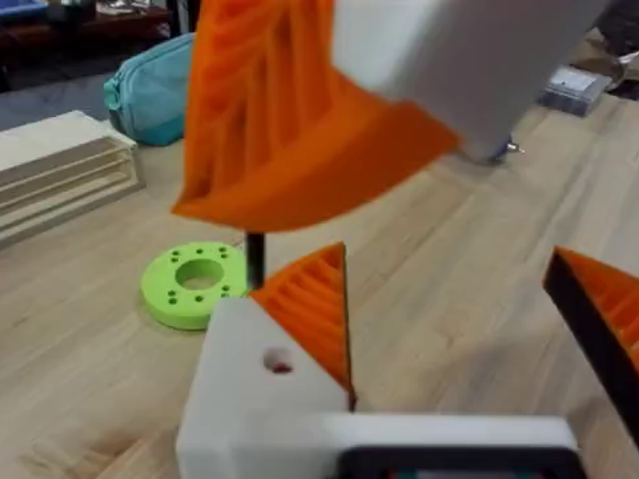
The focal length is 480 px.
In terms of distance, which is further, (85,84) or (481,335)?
(85,84)

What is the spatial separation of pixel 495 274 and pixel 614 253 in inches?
5.43

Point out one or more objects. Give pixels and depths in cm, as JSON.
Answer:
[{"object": "thin black screw", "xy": [254, 260], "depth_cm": 14.5}, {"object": "slatted wooden rack", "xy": [25, 186], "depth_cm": 45.5}, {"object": "teal pouch", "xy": [152, 93], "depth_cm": 58.1}]

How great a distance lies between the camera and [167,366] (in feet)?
1.13

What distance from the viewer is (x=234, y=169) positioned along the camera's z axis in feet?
0.29

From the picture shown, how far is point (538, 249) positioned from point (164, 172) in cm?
40.8

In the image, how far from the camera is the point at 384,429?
0.09 m

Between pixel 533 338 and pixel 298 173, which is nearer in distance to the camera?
pixel 298 173

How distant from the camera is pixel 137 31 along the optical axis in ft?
4.84

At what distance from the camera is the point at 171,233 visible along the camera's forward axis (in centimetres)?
46.6

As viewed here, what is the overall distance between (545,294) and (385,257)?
0.14 m

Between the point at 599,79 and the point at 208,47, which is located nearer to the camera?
the point at 208,47

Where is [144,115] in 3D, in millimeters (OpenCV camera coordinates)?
(-205, -146, 576)

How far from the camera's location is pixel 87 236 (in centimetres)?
45.6

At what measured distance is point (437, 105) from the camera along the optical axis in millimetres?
63

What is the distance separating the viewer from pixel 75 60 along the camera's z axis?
57.51 inches

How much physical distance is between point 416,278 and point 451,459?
0.35 meters

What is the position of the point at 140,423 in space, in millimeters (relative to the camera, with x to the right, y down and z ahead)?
(-112, 116, 307)
